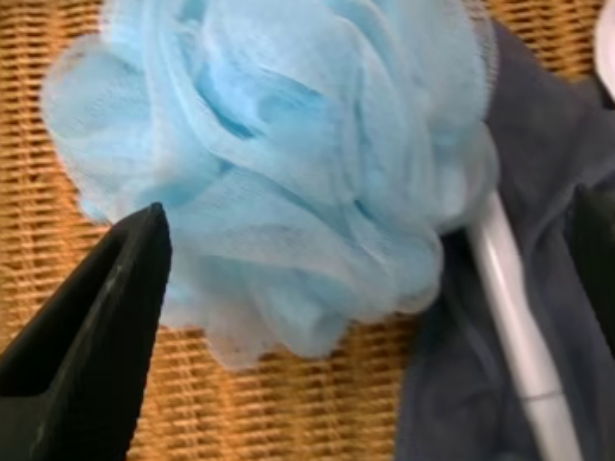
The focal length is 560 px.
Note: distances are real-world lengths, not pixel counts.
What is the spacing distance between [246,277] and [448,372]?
107 mm

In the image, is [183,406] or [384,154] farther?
[183,406]

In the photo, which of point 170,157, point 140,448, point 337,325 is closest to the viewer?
point 170,157

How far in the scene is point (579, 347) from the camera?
7.72 inches

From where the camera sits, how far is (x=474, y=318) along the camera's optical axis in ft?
0.70

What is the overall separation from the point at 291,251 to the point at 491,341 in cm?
10.9

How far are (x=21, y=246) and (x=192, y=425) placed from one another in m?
0.10

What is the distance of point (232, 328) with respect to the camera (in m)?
0.16

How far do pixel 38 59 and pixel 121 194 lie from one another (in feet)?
0.48

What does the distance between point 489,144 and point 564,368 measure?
88 mm

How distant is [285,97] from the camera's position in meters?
0.14

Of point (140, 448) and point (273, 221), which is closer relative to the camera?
point (273, 221)

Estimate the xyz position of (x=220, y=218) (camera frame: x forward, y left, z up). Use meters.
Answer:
(0.141, 0.022, 0.003)

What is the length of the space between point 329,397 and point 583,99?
0.515 ft

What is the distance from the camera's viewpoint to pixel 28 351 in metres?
0.08

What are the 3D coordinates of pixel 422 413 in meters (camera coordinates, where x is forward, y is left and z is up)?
(0.210, -0.044, -0.069)

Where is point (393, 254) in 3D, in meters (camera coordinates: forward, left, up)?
(0.149, -0.023, -0.006)

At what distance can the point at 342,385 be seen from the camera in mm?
224

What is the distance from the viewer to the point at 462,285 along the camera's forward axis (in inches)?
8.52

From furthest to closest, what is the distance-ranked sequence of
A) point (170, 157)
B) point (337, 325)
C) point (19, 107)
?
point (19, 107) > point (337, 325) > point (170, 157)

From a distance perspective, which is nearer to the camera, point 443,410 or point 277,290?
point 277,290

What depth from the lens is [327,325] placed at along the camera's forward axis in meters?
0.15

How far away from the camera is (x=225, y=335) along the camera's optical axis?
16.7 cm
